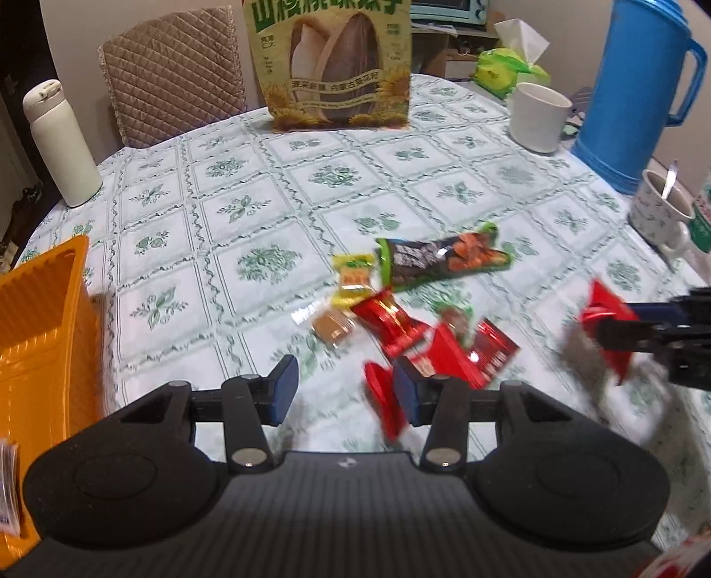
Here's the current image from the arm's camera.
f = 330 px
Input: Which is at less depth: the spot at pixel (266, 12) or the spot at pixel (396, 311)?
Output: The spot at pixel (396, 311)
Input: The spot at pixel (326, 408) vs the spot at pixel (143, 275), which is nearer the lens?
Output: The spot at pixel (326, 408)
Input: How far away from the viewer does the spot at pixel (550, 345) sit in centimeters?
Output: 20.9 cm
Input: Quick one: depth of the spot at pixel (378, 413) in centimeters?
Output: 18.7 cm
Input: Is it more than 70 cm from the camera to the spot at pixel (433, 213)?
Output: Nope
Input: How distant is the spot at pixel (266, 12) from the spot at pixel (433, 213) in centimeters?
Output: 29.2 cm
